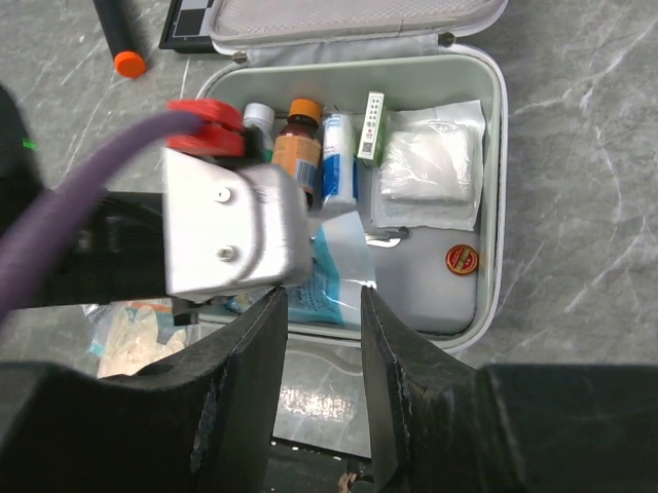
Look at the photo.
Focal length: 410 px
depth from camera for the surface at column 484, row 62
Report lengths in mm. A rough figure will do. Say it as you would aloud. Two hundred ninety-one millimetres.
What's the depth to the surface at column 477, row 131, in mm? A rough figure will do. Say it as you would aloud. Three hundred forty millimetres.
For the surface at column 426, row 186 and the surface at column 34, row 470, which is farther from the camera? The surface at column 426, row 186.
